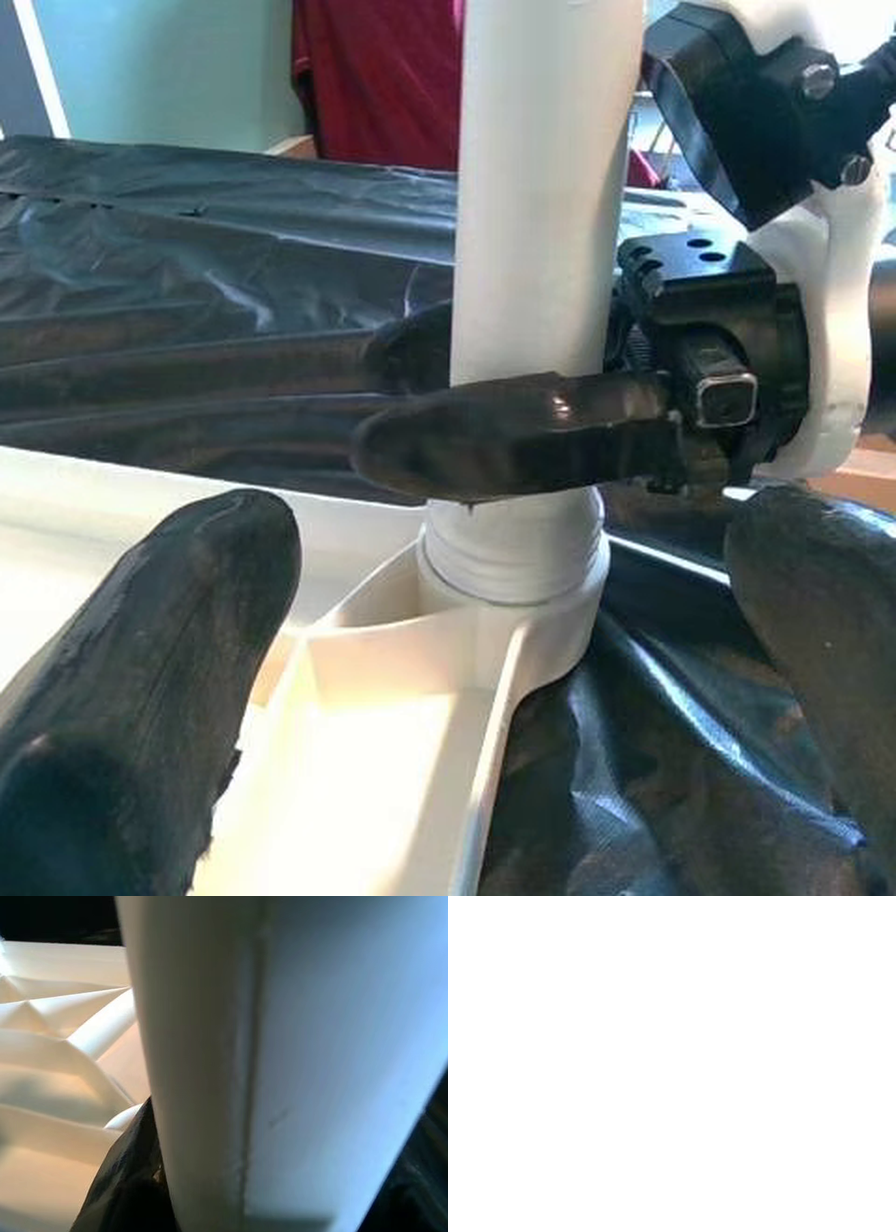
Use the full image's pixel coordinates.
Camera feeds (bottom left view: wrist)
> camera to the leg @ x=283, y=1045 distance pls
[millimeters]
The leg @ x=283, y=1045 sits about 46 mm away.
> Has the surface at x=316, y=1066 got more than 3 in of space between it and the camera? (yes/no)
no
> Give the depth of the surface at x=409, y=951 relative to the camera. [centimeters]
Close to 4.2 cm.
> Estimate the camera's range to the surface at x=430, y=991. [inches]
Somewhere near 1.8 in.
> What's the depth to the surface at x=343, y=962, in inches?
I'd estimate 1.6 in.
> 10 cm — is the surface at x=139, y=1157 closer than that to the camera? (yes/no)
yes
